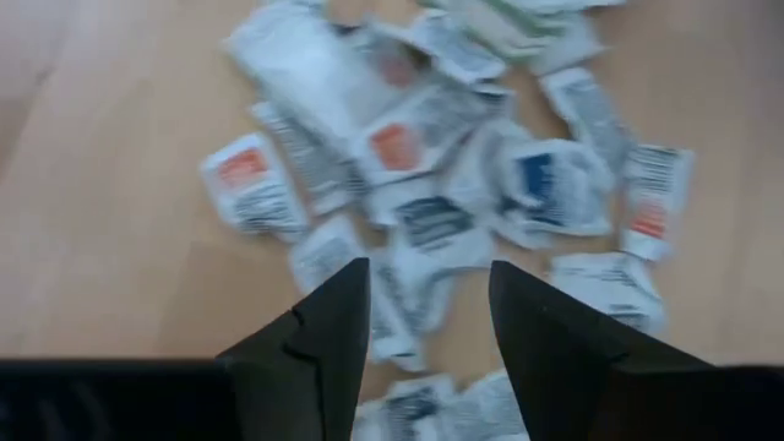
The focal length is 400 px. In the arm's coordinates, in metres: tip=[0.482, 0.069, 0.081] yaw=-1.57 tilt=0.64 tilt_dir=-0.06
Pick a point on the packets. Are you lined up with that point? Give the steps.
Packets: at (428, 172)
Where the gripper would land if lowered vertically: (413, 303)
Gap right in the picture ≈ 0.006 m
Gap up in the picture ≈ 0.053 m
Picture right, in the arm's axes = (cos(yaw), sin(yaw)) = (cos(-1.57), sin(-1.57)) = (0.001, -1.000)
Picture up, in the arm's axes = (-sin(yaw), cos(yaw)) = (1.000, 0.001)
Move = gap right × picture right + gap up × picture up = 0.006 × (0.001, -1.000) + 0.053 × (1.000, 0.001) = (0.053, -0.006) m
Goal = tip + move = (0.482, 0.069) + (0.053, -0.006) = (0.535, 0.063) m
Length of the move = √(0.053² + (-0.006)²) = 0.053 m
Lined up (within 0.02 m)? 0.053 ≥ 0.02, so no
